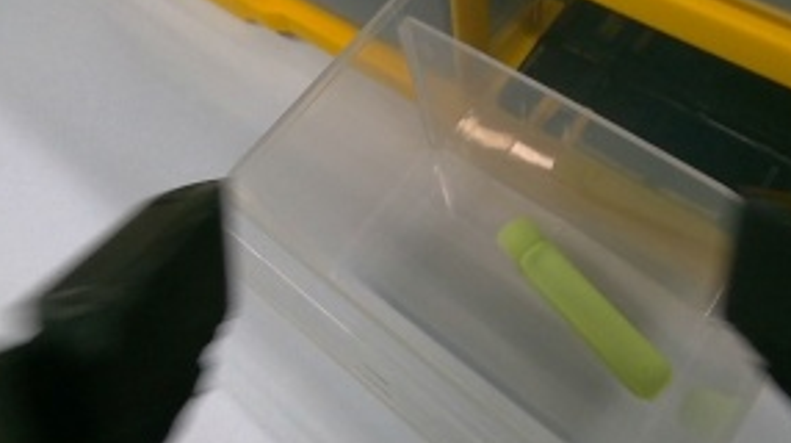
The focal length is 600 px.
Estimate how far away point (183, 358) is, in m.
0.08
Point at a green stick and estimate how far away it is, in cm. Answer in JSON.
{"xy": [584, 308], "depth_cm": 18.5}
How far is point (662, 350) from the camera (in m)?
0.21
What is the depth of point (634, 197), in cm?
16.8
